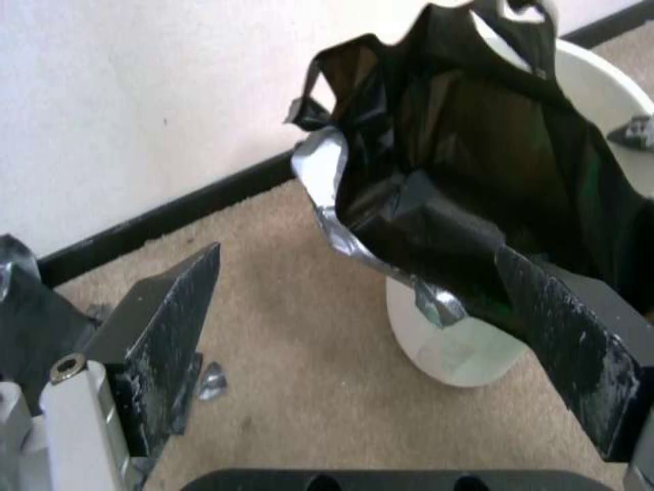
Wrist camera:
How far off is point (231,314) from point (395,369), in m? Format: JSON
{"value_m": 0.270}
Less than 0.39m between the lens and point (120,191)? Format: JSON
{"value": false}
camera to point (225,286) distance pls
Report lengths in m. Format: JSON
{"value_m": 0.571}
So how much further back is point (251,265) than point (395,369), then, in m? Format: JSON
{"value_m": 0.089}
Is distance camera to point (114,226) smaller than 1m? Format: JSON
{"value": true}
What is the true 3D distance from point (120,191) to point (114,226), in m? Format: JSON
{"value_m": 0.063}
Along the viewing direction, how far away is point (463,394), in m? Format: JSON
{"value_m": 0.475}
